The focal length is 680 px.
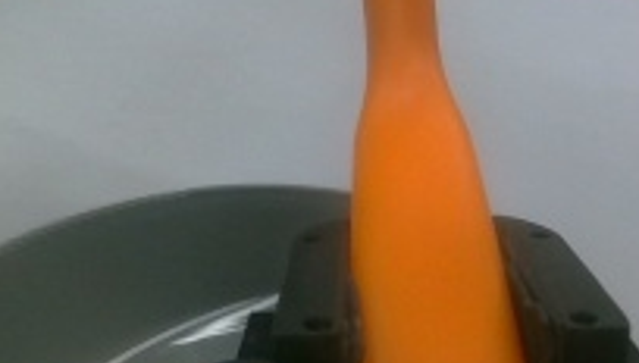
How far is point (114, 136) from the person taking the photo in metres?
0.285

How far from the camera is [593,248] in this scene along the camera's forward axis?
0.204 meters

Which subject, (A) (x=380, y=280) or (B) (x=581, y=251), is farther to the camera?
(B) (x=581, y=251)

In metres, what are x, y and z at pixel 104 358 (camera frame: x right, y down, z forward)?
(-0.056, 0.047, 0.180)

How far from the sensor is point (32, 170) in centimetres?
26.9

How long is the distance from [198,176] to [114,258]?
77 millimetres

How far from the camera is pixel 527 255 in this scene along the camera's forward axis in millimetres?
94

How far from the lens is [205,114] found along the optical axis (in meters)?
0.293

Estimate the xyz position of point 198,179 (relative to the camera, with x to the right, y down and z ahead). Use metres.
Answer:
(-0.044, 0.000, 0.254)

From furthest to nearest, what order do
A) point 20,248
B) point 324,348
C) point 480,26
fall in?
point 480,26 → point 20,248 → point 324,348

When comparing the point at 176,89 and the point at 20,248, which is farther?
the point at 176,89

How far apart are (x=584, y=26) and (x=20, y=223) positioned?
0.265 m

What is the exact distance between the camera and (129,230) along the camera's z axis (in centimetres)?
18.4

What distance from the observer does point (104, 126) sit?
292 mm

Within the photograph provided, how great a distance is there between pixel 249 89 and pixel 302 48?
44 millimetres

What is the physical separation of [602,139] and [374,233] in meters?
0.179

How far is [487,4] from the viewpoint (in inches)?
14.22

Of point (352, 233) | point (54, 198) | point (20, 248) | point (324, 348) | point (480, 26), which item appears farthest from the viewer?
point (480, 26)

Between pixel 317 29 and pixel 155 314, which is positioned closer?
pixel 155 314

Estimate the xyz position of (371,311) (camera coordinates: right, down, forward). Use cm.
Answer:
(0.7, 1.7, 8.9)

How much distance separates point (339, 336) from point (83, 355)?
0.123 meters

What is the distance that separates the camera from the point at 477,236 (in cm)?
10.0
